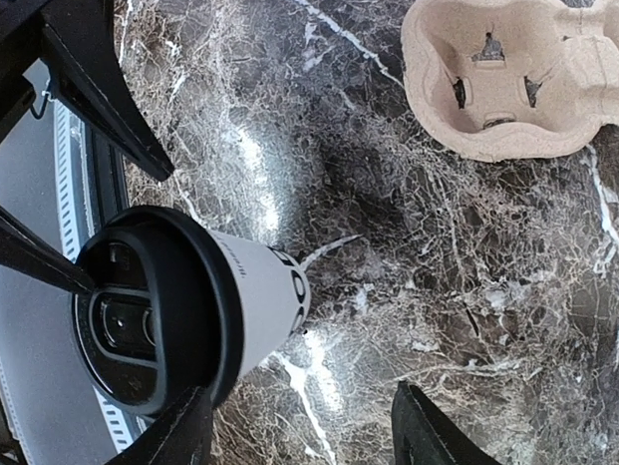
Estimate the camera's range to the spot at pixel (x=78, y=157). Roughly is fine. 0.31 meters
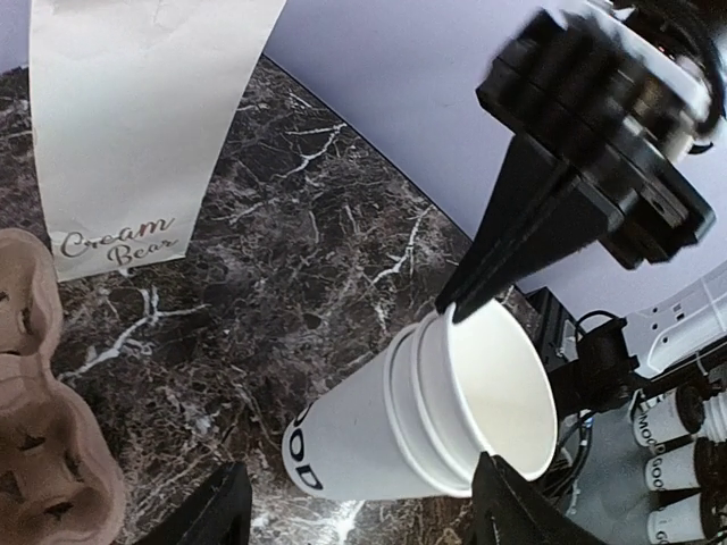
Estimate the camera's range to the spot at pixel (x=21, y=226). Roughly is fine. 0.24 meters
